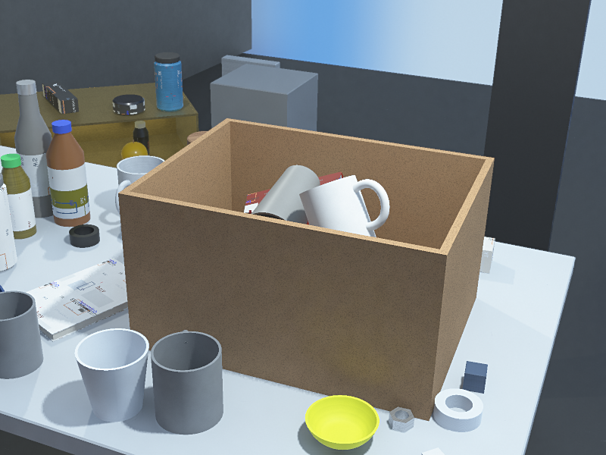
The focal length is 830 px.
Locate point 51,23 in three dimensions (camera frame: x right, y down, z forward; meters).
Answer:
(-1.271, -1.033, 4.207)

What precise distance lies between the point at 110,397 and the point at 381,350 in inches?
12.23

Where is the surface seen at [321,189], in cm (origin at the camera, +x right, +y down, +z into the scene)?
(2.1, -4.4, 95.9)

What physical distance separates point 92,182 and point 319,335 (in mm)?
759

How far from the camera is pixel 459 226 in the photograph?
3.066 ft

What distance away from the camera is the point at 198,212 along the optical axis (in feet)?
3.171

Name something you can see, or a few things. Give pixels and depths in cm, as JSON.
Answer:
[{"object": "mug", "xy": [344, 206], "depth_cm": 95.8}]

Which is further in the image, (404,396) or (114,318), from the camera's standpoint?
(114,318)

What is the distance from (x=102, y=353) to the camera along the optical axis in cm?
98.5

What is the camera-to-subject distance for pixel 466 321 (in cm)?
115.1

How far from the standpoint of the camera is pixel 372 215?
121.7 centimetres

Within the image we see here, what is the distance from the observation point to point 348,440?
3.055 feet

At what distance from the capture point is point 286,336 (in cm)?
99.5

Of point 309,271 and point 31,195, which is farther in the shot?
point 31,195

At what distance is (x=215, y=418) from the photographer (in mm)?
953

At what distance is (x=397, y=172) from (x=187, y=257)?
1.123 ft

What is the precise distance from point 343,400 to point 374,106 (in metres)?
4.126

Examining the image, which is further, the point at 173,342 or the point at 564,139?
the point at 564,139
